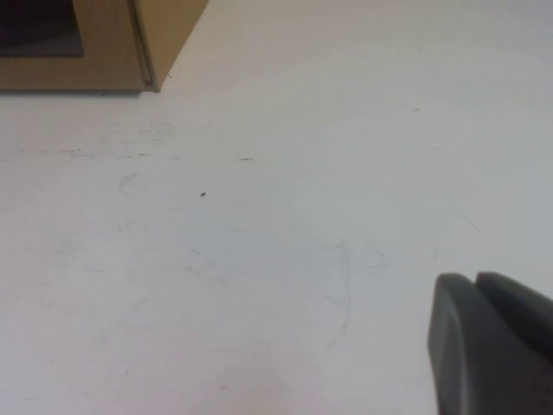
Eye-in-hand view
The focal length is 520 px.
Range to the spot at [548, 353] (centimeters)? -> 6.5 cm
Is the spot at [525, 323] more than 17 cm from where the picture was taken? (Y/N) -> N
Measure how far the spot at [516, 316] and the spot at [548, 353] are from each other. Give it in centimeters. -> 1.9 cm
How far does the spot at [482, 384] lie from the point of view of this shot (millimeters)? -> 49 mm
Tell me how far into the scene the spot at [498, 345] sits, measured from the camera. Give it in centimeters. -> 6.8 cm
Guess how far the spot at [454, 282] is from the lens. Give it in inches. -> 4.1 in
